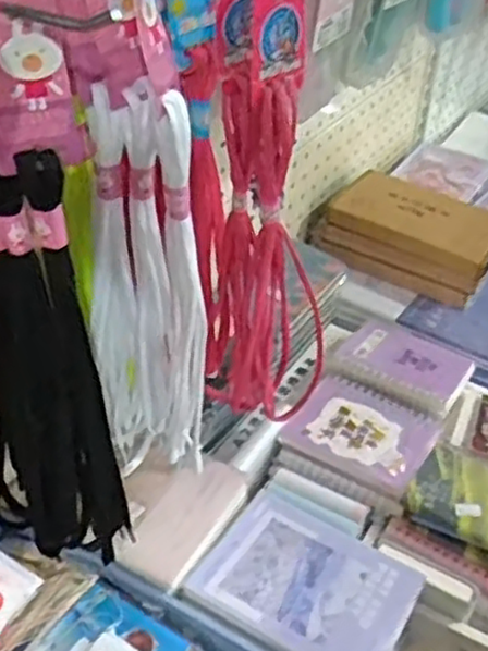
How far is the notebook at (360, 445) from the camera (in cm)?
68.0
